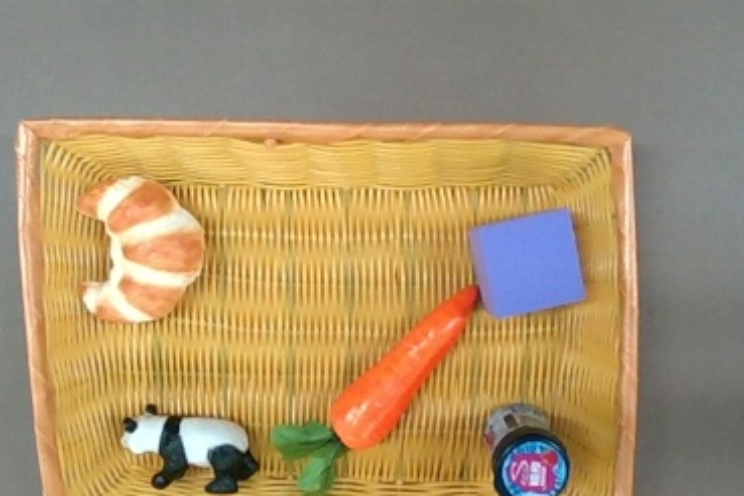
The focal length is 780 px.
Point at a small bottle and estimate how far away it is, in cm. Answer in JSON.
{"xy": [529, 458], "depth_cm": 49.1}
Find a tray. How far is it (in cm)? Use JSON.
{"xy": [337, 222], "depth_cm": 56.2}
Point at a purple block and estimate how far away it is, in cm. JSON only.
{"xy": [525, 257], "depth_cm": 50.2}
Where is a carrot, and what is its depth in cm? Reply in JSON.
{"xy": [372, 404], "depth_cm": 53.3}
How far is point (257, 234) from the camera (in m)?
0.562
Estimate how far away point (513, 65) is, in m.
0.554
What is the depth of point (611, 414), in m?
0.524
